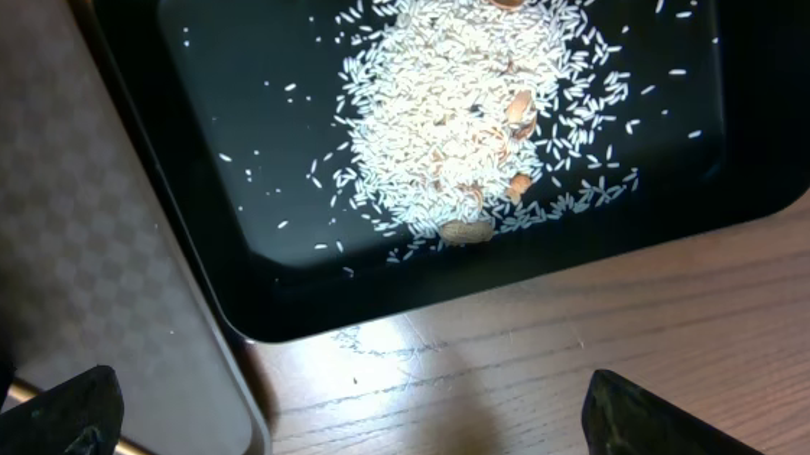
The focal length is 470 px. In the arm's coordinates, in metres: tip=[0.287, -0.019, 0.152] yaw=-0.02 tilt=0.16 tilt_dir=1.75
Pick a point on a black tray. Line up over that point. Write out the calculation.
Black tray: at (198, 103)
Spot straight below the gripper: (357, 220)
Offset right in the image ~ -0.082 m
Offset up in the image ~ 0.060 m
Image right, in the arm's axes = (cos(yaw), sin(yaw)) = (cos(-0.02), sin(-0.02)) = (1.000, -0.020)
Image up, in the arm's axes = (-sin(yaw), cos(yaw)) = (0.020, 1.000)
Move = offset right * image right + offset up * image up = -0.082 * (1.000, -0.020) + 0.060 * (0.020, 1.000) = (-0.081, 0.062) m
Target = tip + move = (0.287, -0.019) + (-0.081, 0.062) = (0.206, 0.043) m
Length of the move = sqrt((-0.081)**2 + 0.062**2) = 0.102 m
Lined up already (within 0.02 m)? 0.102 >= 0.02, so no
